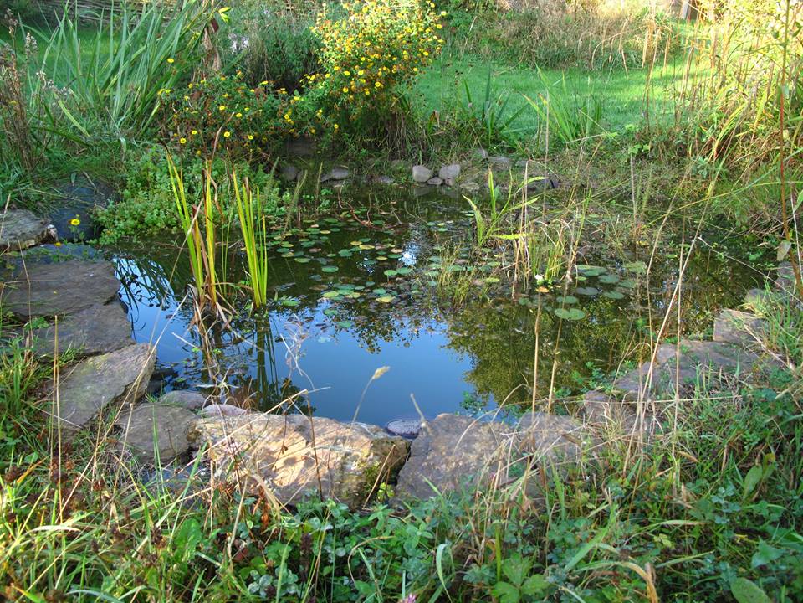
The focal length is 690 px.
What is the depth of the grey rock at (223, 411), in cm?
262.3
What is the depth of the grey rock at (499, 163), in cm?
594.3
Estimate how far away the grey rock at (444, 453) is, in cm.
225.4
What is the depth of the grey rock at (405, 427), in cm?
277.7
